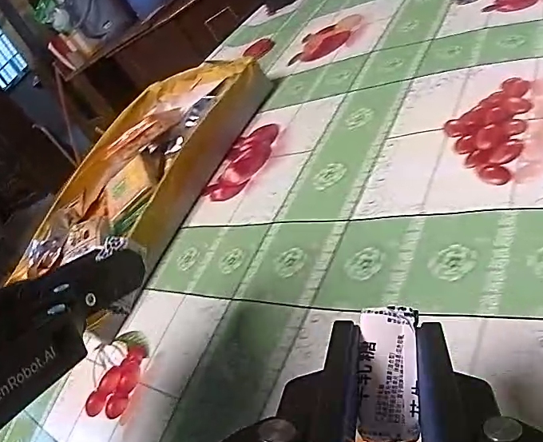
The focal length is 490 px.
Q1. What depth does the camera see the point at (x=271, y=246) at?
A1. The camera is 305 mm from the point at (x=271, y=246).

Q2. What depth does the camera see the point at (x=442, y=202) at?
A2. The camera is 244 mm from the point at (x=442, y=202).

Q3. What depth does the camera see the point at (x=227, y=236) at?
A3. The camera is 344 mm from the point at (x=227, y=236).

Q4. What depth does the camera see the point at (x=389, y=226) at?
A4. The camera is 256 mm from the point at (x=389, y=226).

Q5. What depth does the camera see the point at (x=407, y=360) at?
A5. The camera is 108 mm from the point at (x=407, y=360).

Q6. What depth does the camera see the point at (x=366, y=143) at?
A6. The camera is 321 mm from the point at (x=366, y=143).

